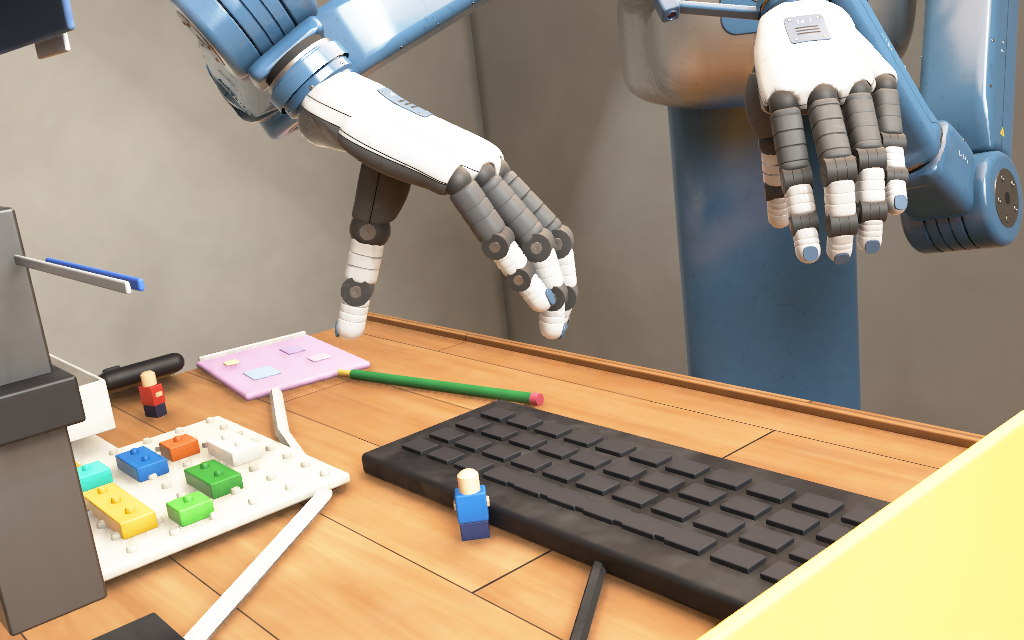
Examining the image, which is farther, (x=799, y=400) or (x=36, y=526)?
(x=799, y=400)

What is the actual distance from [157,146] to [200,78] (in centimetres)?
20.9

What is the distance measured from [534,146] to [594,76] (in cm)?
33.3

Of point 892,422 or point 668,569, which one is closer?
point 668,569

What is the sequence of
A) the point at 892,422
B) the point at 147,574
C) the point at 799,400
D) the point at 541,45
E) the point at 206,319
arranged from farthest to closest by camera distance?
1. the point at 541,45
2. the point at 206,319
3. the point at 799,400
4. the point at 892,422
5. the point at 147,574

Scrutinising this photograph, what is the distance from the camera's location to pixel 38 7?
0.36 m

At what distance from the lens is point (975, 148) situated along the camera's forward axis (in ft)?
3.77

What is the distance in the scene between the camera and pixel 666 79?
131.9 cm

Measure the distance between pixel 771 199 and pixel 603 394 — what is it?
1.062 feet

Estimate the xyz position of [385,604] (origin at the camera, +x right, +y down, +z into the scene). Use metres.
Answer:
(-0.095, 0.214, 0.738)

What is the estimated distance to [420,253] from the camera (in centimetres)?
299.3

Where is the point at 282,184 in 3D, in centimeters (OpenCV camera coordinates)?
(-62.5, -36.9, 266.8)

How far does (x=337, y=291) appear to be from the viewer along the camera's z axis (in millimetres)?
2819

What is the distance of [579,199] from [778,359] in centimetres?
135.7

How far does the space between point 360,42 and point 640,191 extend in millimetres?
1616

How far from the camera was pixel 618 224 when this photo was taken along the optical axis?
2.75m

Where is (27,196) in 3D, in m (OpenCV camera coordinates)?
(-1.116, -0.284, 2.255)

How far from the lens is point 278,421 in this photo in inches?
45.08

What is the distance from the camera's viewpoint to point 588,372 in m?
1.23

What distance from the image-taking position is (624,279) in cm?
279.0

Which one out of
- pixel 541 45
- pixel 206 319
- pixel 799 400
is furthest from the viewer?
pixel 541 45

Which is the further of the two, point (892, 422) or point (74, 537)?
point (892, 422)

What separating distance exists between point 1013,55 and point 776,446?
62.0 centimetres
